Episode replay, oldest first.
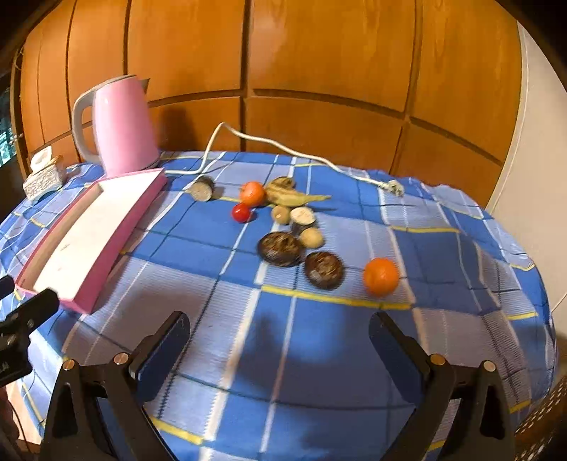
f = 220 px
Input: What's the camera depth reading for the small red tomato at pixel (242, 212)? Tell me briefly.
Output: 28.8 cm, roughly.
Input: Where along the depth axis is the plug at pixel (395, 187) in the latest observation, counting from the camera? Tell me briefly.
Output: I'd say 37.9 cm.
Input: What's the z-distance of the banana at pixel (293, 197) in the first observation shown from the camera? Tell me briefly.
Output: Its depth is about 28.5 cm.
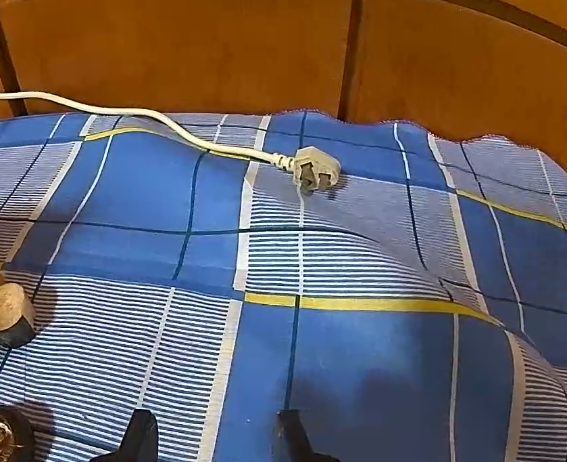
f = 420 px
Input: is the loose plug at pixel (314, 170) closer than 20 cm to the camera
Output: No
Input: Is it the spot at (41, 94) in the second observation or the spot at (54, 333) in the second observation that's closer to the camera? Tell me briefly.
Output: The spot at (54, 333) in the second observation is closer to the camera.
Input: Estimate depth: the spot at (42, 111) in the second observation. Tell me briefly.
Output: The spot at (42, 111) in the second observation sits about 42.2 cm away.
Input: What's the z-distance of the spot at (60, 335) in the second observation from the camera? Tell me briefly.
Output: Looks like 22.0 cm.
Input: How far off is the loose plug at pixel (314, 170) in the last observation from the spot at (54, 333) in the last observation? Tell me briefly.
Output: Close to 22.1 cm.
